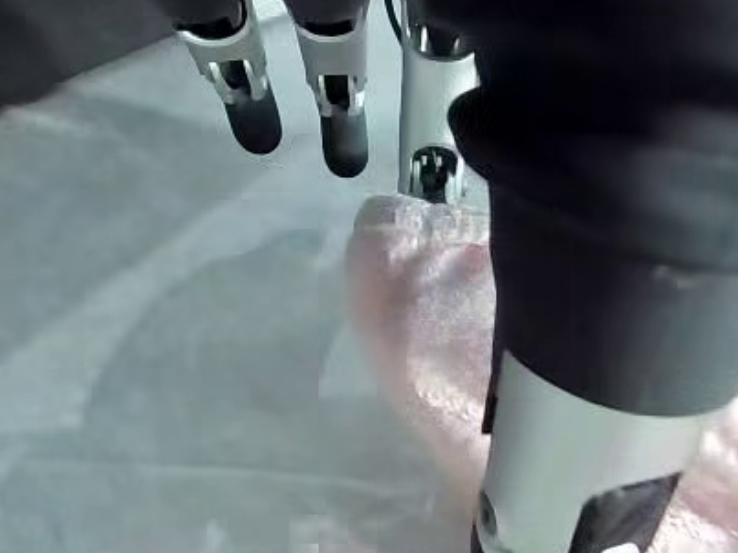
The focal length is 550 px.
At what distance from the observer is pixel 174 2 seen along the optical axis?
0.118 metres

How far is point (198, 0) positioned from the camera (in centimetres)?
11.6

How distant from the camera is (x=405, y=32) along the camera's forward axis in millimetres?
132

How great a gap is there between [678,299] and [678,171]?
0.013m

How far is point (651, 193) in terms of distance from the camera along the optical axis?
47 mm

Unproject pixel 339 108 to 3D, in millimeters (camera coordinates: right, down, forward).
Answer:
(-9, -54, 178)

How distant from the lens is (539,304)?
0.061 m

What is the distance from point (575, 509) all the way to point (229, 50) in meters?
0.132

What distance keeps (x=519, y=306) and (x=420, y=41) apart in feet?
0.325

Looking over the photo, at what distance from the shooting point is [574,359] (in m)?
0.061

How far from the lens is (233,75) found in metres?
0.155

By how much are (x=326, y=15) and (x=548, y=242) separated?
9.9 cm

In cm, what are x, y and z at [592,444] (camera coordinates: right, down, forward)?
(2.7, 2.1, 6.6)

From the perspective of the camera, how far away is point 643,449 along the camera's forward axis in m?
0.064

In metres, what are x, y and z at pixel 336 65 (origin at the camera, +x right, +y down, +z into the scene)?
(-0.009, -0.061, 0.160)

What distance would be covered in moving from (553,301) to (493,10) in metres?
0.031

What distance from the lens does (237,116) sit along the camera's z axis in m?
0.169

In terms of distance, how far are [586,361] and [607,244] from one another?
0.052ft
